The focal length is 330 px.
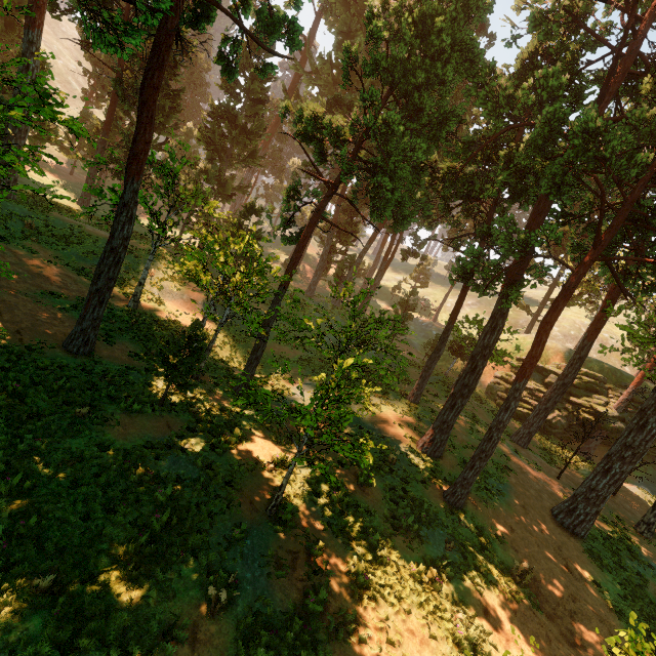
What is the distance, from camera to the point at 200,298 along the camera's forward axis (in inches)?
1022

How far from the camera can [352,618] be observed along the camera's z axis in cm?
795

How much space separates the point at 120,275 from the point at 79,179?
3427cm

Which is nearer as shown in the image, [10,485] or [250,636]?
[250,636]

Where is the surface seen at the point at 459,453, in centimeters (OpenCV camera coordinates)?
(712, 678, 1772)

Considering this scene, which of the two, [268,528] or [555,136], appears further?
[555,136]

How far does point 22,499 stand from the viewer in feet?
24.3

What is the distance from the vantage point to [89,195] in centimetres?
3325

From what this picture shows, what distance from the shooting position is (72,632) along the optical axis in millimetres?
5703

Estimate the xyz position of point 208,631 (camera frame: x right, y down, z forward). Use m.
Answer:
(-2.39, 6.08, 6.57)

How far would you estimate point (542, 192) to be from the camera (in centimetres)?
1350

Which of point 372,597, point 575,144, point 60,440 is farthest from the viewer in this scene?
point 575,144

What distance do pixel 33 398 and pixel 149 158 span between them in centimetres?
1419

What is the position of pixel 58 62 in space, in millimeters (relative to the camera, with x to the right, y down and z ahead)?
(-58242, -57577, 71000)

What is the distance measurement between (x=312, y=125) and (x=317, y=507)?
54.7ft

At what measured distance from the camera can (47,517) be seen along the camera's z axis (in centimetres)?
735

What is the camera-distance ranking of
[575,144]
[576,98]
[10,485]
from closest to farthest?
[10,485]
[575,144]
[576,98]

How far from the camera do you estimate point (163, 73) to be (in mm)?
11578

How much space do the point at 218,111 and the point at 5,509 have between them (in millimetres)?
35814

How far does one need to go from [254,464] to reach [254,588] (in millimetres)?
4358

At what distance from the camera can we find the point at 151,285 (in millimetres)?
24344

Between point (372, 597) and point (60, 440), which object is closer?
point (372, 597)

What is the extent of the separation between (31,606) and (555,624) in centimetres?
1441
